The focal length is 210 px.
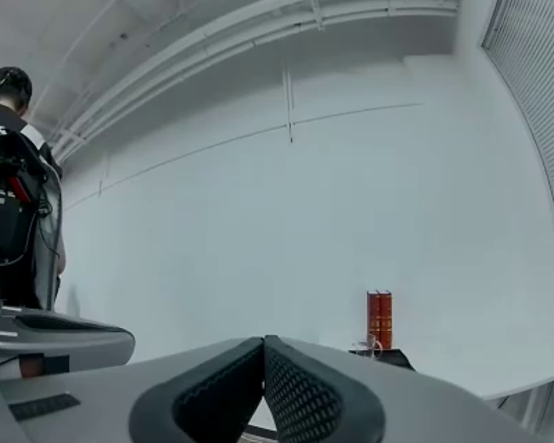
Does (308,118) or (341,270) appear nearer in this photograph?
(341,270)

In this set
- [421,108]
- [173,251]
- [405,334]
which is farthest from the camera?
[173,251]

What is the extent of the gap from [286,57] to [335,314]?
2.055 metres

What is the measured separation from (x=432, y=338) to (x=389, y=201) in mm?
768

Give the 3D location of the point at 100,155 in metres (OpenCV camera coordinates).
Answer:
(-2.563, -1.004, 2.426)

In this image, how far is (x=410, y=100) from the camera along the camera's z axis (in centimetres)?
117.7

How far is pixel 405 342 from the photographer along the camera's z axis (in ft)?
2.959

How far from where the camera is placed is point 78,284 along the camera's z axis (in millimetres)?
1994

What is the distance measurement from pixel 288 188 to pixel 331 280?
60.9 centimetres

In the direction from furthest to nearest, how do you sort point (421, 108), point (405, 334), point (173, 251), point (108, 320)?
point (108, 320)
point (173, 251)
point (421, 108)
point (405, 334)

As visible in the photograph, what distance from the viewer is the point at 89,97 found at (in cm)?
197.4

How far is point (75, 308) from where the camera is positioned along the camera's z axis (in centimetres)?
194.4

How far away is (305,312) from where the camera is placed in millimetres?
1107

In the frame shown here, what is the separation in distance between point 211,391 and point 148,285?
1.871 metres

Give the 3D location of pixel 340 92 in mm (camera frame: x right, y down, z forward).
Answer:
(458, -928, 1358)

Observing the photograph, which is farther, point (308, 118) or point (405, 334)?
point (308, 118)

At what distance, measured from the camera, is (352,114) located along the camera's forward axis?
1.288 meters

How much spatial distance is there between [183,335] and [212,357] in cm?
160.6

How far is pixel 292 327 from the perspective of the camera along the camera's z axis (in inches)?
43.57

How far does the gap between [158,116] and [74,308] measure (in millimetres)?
2728

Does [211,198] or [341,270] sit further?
[211,198]

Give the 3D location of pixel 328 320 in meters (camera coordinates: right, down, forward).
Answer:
(0.287, 0.535, 1.057)

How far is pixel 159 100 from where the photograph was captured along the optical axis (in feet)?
7.003
